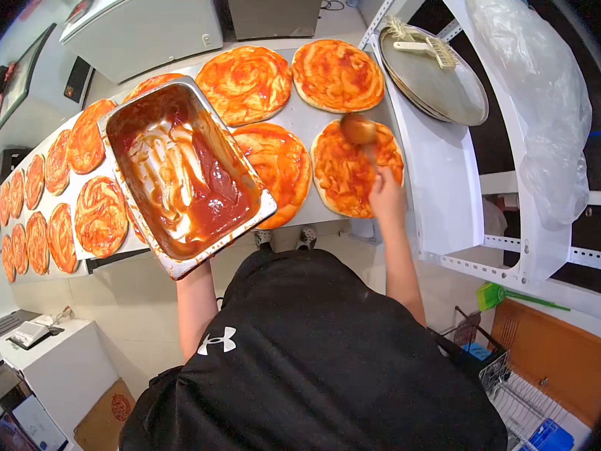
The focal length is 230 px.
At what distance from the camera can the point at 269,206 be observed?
0.28 meters

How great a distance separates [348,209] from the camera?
0.51m

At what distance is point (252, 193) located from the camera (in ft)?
0.95

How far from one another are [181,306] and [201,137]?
10.24 inches

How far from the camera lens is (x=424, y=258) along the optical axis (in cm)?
51.9

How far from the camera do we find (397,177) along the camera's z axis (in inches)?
20.44

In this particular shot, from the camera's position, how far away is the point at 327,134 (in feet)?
1.63

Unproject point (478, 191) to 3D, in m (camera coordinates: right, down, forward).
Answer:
(0.536, -0.112, 0.537)

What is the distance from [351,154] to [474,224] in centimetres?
41.7

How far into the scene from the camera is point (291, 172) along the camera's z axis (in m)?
0.49

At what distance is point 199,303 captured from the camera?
1.012ft

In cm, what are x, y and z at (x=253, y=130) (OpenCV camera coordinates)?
(-10.4, -21.4, 47.8)

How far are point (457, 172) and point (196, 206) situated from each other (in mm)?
636

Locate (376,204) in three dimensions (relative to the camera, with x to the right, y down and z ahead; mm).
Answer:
(133, -38, 387)

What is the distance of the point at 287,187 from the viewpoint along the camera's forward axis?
1.615 ft
